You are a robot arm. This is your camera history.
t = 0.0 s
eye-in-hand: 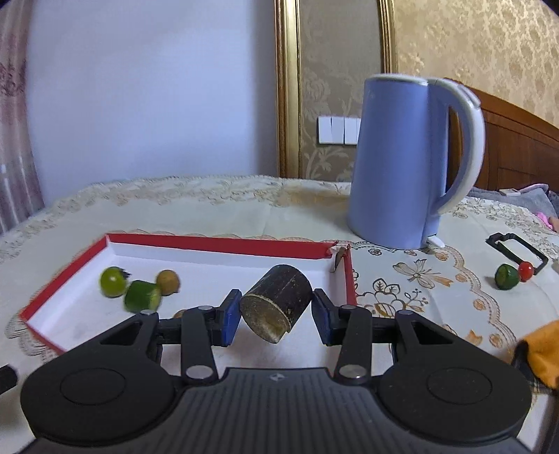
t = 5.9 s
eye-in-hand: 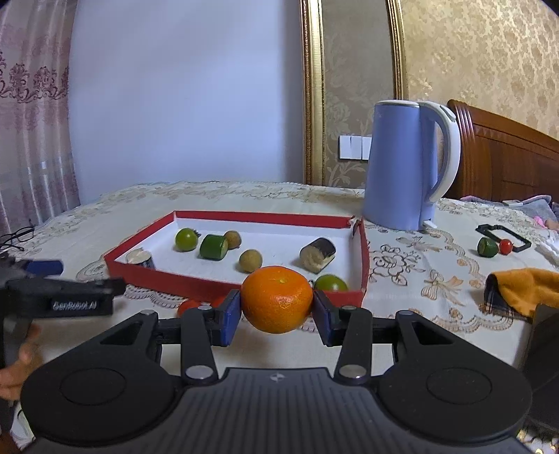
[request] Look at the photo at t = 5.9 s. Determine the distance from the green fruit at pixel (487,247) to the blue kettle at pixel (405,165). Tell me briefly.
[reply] Just about 0.197 m.
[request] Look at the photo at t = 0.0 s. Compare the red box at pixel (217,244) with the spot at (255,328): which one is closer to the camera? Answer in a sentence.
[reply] The spot at (255,328) is closer.
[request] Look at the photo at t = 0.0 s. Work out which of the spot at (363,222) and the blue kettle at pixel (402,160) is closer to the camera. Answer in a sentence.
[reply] It looks like the blue kettle at pixel (402,160) is nearer.
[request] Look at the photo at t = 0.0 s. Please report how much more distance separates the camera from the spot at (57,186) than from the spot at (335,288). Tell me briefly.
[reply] Close to 0.669 m.
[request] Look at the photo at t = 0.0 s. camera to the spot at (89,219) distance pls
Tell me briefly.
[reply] Approximately 0.454 m.
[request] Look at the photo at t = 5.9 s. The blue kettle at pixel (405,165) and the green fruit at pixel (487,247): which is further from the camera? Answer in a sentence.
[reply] It would be the blue kettle.
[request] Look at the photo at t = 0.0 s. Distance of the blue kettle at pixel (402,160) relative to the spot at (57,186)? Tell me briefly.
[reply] 1.390 m
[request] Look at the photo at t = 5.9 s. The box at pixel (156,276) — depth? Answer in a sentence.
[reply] The box at pixel (156,276) sits about 0.264 m away.
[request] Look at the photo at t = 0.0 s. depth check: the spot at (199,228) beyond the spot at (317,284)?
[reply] Yes.
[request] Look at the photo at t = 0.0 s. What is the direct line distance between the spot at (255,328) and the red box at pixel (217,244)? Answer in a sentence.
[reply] That's roughly 0.182 m.
